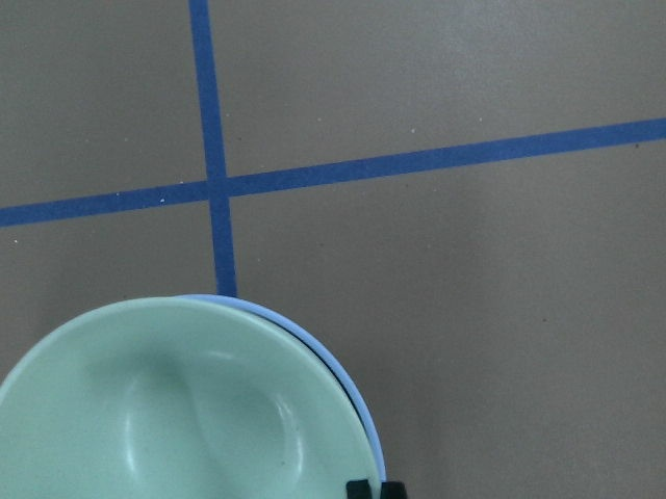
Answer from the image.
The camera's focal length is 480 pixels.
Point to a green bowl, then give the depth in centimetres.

[177, 416], 19.7 cm

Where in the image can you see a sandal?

I can't spot any sandal.

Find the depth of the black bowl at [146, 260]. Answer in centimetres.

I can't tell, because I don't see any black bowl.

